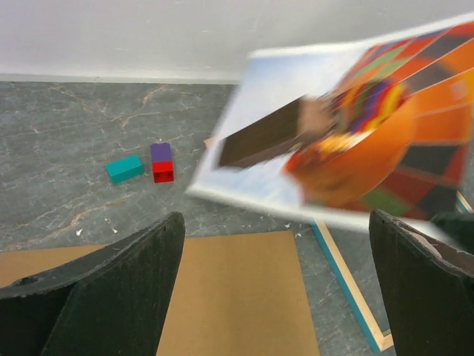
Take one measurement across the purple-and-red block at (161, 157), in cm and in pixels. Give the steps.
Real size ≈ 6.5 cm
Edges: (160, 143), (164, 182)
Size in pixels = √((164 − 160)² + (182 − 143)²) = 39 px
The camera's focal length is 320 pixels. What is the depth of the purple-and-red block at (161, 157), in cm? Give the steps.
Depth = focal length × real size ÷ size in pixels = 320 × 6.5 ÷ 39 = 53.3 cm
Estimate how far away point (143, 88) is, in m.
0.642
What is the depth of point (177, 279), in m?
0.452
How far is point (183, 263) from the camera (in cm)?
46.6
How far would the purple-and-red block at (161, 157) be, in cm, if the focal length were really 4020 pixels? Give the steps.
Depth = focal length × real size ÷ size in pixels = 4020 × 6.5 ÷ 39 = 670.0 cm
